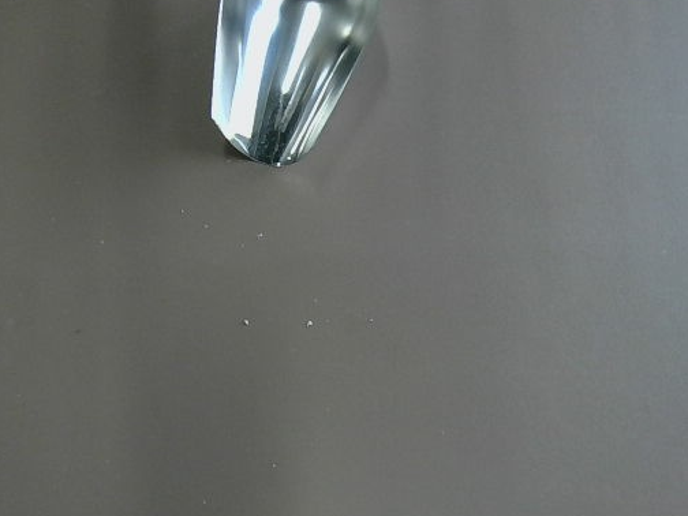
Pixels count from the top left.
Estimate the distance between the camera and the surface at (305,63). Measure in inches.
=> 15.5 in
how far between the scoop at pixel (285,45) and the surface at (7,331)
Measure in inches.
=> 9.8 in
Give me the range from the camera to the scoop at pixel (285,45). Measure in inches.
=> 15.5 in
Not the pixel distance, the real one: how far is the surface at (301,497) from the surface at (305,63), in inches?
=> 10.4 in
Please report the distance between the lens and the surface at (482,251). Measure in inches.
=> 15.3 in
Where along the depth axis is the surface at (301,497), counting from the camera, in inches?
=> 14.7 in
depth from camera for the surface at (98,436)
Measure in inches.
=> 15.3 in
